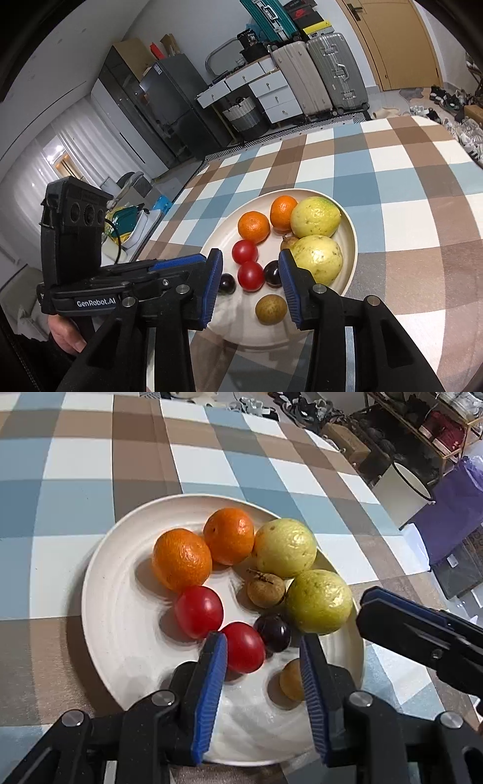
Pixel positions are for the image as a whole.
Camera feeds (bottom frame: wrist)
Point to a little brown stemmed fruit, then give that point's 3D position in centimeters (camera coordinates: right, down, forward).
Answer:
(265, 589), at (2.1, 0.2, 26.5)

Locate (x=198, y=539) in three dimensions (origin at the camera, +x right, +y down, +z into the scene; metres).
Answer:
(-0.035, -0.039, 0.242)

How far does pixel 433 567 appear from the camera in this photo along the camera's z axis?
1640 mm

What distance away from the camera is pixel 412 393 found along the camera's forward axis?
4.996ft

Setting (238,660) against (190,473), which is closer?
(238,660)

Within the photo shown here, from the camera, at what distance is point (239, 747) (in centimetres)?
19.0

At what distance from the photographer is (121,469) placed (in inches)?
12.23

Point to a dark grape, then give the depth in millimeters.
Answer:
[273,632], 247 millimeters

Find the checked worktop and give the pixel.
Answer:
(1, 499)

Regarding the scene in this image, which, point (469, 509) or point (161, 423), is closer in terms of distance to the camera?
point (161, 423)

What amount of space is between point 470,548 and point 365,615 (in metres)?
1.896

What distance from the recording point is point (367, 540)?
43.9cm

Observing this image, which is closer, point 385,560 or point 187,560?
point 187,560

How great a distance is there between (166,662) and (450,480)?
176.1 centimetres

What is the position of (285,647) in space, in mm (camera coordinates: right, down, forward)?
(37, 50, 251)

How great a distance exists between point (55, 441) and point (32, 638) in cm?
24.9

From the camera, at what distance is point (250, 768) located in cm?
20.3

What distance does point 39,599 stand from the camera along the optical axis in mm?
204

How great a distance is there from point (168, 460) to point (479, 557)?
6.243ft

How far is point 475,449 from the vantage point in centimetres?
137.1
